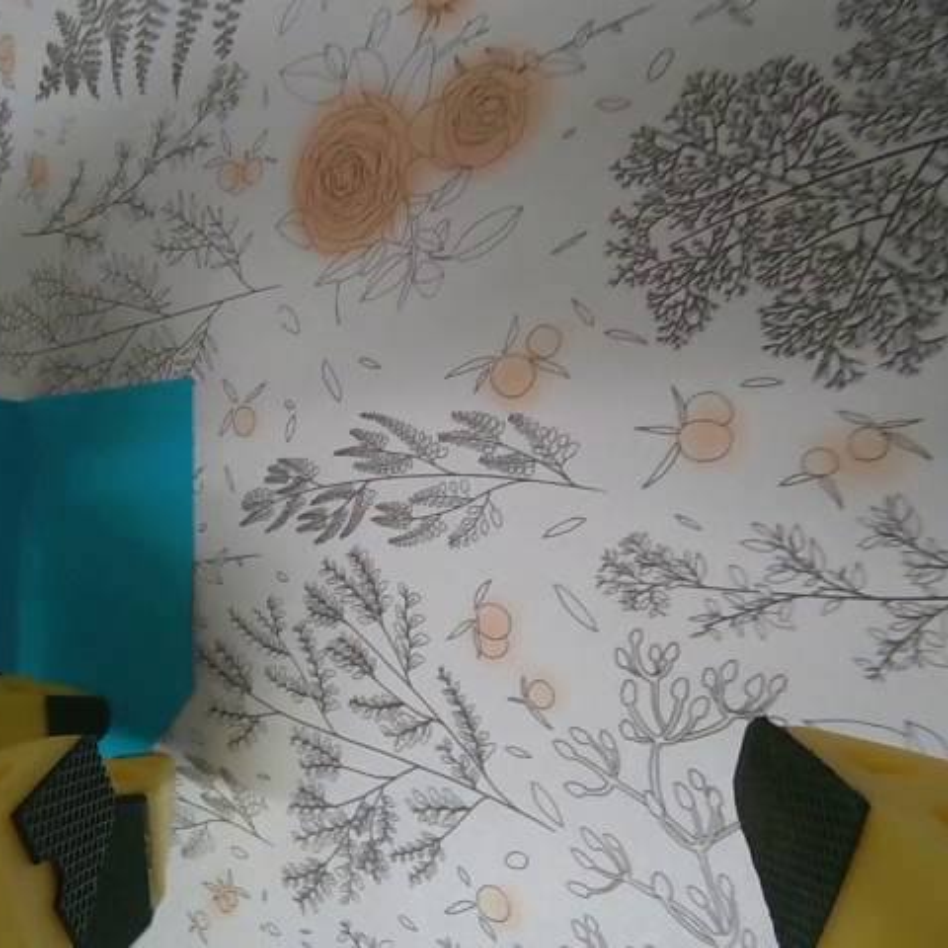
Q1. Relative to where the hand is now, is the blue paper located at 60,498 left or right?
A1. Left.

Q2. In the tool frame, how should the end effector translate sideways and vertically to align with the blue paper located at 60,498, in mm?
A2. Left 132mm / down 56mm.

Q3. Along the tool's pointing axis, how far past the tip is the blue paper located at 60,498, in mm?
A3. 184mm.

